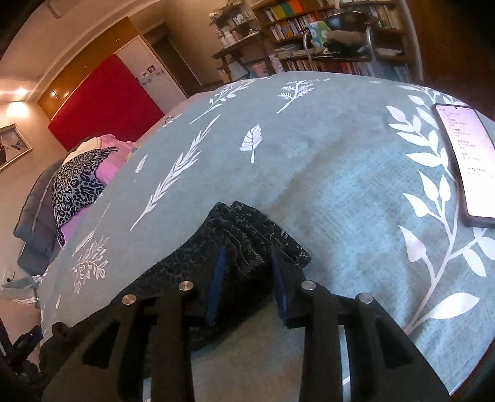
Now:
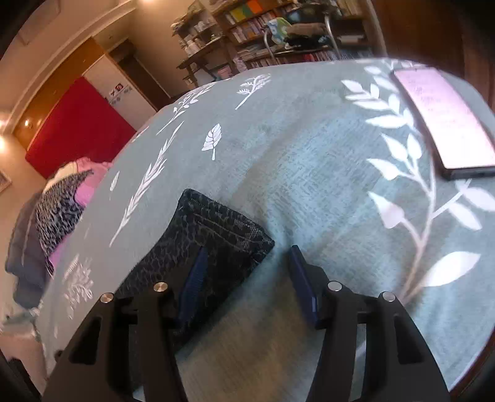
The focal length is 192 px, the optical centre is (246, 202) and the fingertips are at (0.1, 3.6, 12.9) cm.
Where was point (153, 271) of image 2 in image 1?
[174, 273]
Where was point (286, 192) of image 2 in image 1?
[329, 212]
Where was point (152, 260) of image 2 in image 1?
[174, 263]
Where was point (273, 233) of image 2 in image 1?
[311, 249]
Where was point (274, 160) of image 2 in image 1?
[318, 178]
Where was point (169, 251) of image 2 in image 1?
[194, 258]
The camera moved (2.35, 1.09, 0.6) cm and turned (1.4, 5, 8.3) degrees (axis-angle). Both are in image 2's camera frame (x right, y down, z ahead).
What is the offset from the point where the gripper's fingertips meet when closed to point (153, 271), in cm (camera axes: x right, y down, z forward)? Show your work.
Match in image 1: (174, 273)
Lens distortion: too large to triangulate
Depth by eye ≈ 15.8 cm
Right of the camera ≈ -8.7 cm
Down from the camera ≈ 6.4 cm
Offset = (right, down, depth) - fingertips = (-8.7, 6.4, 15.8) - (0.1, 3.6, 12.9) = (-8.8, 2.8, 2.9) cm
Is that point where the fingertips would close? no
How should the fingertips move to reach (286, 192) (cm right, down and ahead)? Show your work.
Match in image 1: (329, 212)
Lens distortion: too large to triangulate
Depth by eye ≈ 14.9 cm
Right of the camera = (x - centre x) × depth / focal length = (286 - 246) × 14.9 / 192 = 3.1 cm
Down from the camera = (y - centre y) × depth / focal length = (192 - 202) × 14.9 / 192 = -0.8 cm
Offset = (right, down, depth) - fingertips = (3.1, -0.8, 14.9) - (0.1, 3.6, 12.9) = (3.0, -4.4, 2.0) cm
Is that point where the fingertips would close? no
